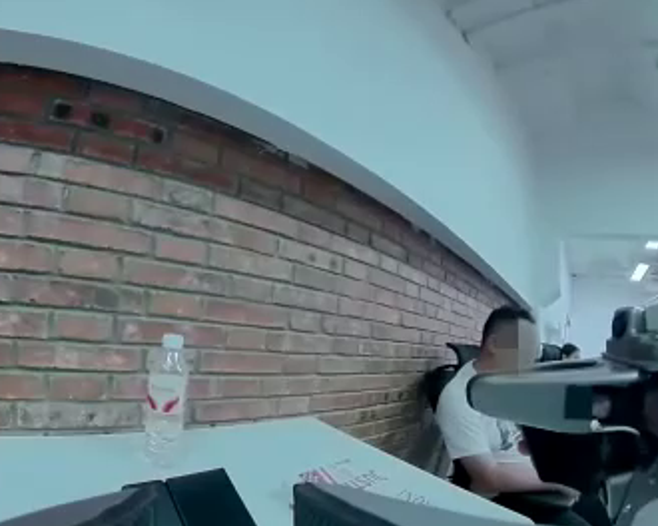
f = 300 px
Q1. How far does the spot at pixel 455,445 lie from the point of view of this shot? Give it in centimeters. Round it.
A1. around 93 cm

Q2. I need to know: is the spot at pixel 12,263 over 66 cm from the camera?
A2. no

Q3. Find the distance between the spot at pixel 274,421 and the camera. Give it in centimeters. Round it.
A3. around 71 cm

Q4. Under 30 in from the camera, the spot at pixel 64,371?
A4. yes

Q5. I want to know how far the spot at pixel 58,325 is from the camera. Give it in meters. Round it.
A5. around 0.38 m

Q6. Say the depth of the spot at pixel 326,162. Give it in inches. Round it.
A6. around 32 in

